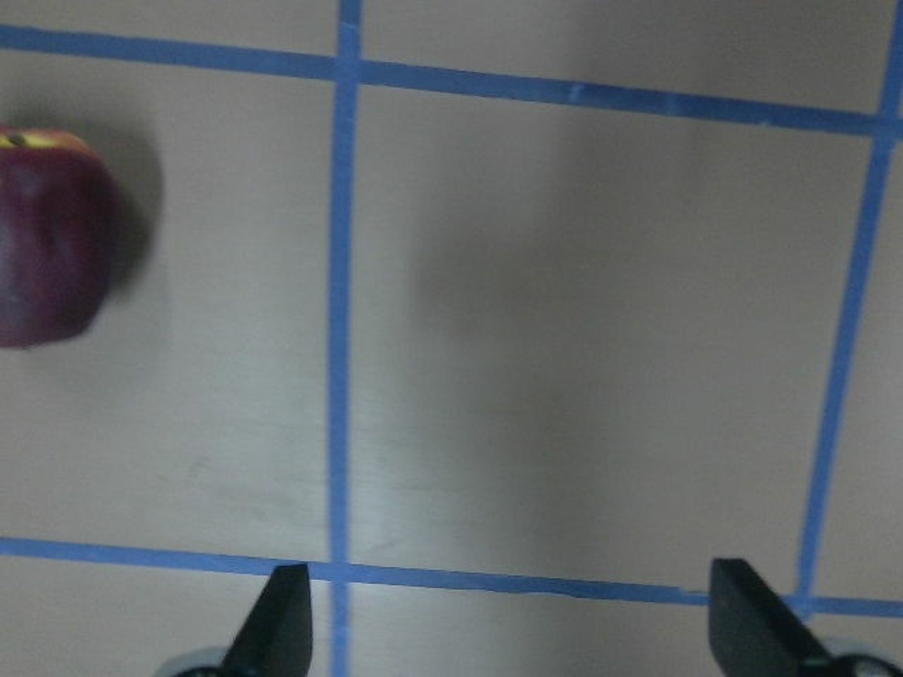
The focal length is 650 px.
In the end effector frame, the vertical misalignment between the approach axis and the maroon apple at x=50, y=233 is 8.7 centimeters up.
Seen from the camera, the maroon apple at x=50, y=233 lies at a depth of 24.0 centimeters.
The side of the gripper that the maroon apple at x=50, y=233 is on is the left.
